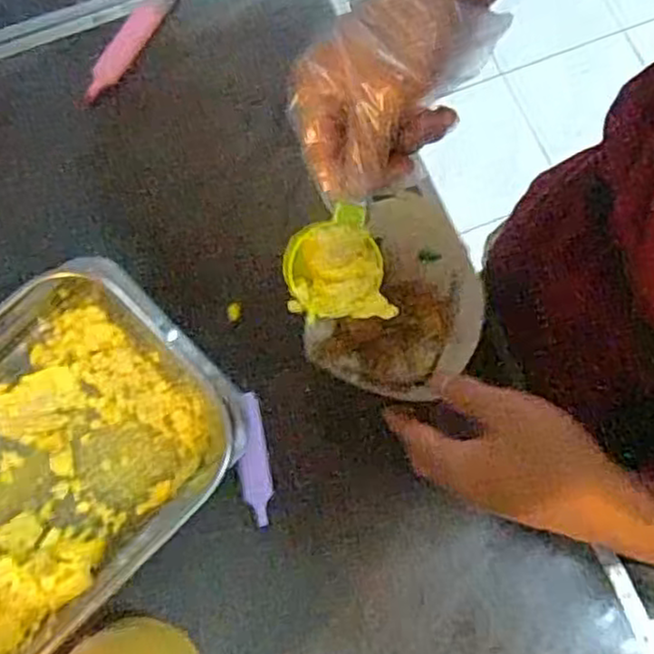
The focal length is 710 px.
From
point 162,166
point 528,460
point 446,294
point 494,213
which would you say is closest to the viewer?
point 528,460

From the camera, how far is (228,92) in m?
0.61

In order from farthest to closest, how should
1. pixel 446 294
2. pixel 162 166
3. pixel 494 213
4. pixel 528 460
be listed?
pixel 494 213, pixel 162 166, pixel 446 294, pixel 528 460

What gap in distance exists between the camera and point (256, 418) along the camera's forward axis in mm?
562

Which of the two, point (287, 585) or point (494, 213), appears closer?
point (287, 585)

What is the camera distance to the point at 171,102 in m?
0.61

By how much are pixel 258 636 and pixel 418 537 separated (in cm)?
14.4

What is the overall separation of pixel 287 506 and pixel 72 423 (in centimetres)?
18.3

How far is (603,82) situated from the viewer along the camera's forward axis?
1.67 m

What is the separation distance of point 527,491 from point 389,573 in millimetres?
205

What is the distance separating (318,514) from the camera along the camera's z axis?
22.19 inches

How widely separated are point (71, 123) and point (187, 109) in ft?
0.33

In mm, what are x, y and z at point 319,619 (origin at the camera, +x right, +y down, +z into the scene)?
(-7, 224, 555)

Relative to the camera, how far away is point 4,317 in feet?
1.73

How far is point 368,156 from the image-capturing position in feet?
1.23

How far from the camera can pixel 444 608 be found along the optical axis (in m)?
0.56

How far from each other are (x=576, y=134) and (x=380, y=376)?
1350 millimetres

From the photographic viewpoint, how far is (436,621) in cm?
56.1

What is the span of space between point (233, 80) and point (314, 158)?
271 mm

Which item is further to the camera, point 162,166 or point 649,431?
point 162,166

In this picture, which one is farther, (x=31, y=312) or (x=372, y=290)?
(x=31, y=312)

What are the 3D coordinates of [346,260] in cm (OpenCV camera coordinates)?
(1.1, -3.8, 40.1)

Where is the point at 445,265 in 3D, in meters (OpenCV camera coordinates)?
(0.090, -0.048, 0.547)
